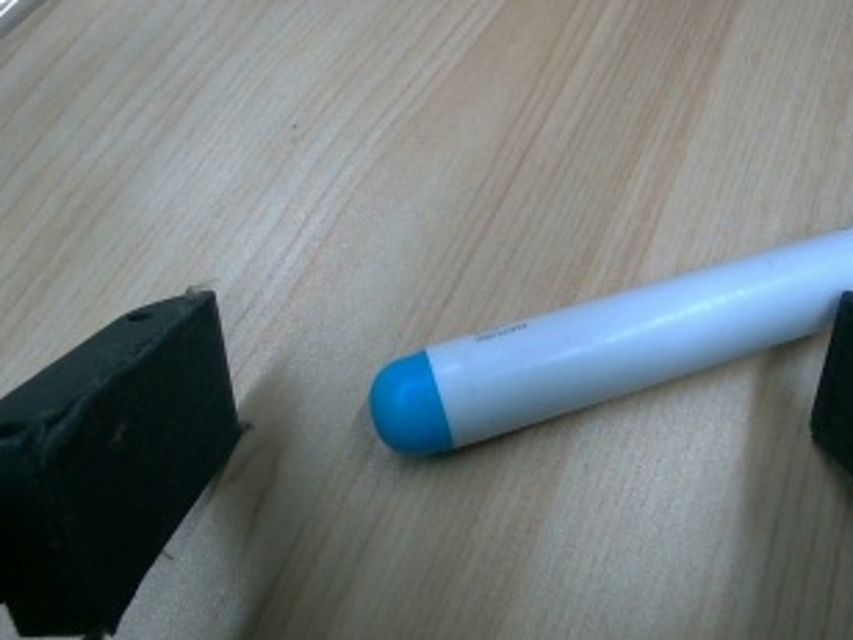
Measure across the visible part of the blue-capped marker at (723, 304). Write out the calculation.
Real size: about 1.3 cm
Edges: (712, 268), (738, 353)
Apparent size = sqrt((738 - 712)^2 + (353 - 268)^2) = 89 px
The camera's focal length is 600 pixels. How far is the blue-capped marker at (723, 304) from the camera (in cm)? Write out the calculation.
Depth = focal length * real size / apparent size = 600 * 1.3 / 89 = 8.8 cm
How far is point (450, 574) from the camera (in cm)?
8.7
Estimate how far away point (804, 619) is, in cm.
8.6
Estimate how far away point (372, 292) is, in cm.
10.4
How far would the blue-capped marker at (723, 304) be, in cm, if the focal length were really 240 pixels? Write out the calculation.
Depth = focal length * real size / apparent size = 240 * 1.3 / 89 = 3.5 cm
